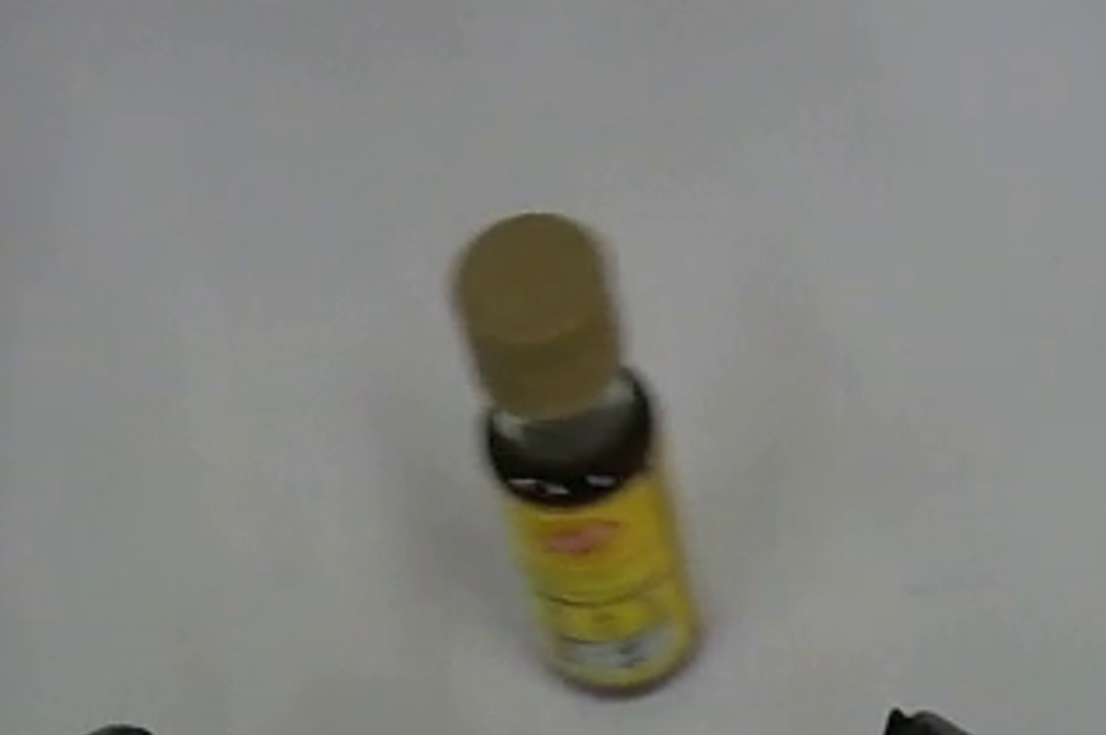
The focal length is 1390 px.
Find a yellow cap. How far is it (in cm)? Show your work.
Position in the image: (537, 309)
Opposite edges: (517, 219), (558, 414)
Size in pixels = √((558 - 517)² + (414 - 219)²) = 199 px
True size ≈ 3.4 cm
Distance = focal length × true size / size in pixels = 1390 × 3.4 / 199 = 23.7 cm
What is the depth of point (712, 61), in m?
0.45
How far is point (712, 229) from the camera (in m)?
0.42
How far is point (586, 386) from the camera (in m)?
0.24
